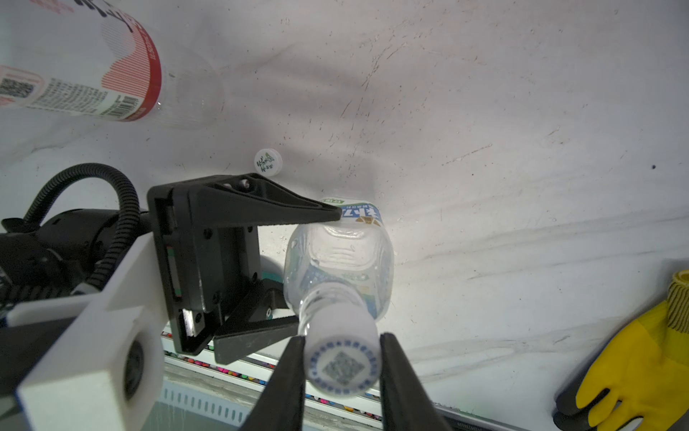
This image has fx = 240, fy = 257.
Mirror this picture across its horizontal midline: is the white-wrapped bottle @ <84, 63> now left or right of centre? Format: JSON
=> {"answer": "left"}
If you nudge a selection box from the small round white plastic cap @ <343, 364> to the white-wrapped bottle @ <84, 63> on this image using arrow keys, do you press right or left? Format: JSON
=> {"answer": "left"}
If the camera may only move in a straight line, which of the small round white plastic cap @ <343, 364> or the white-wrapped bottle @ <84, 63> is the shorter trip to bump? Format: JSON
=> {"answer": "the small round white plastic cap"}
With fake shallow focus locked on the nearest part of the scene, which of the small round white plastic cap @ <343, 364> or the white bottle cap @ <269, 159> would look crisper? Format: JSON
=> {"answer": "the small round white plastic cap"}
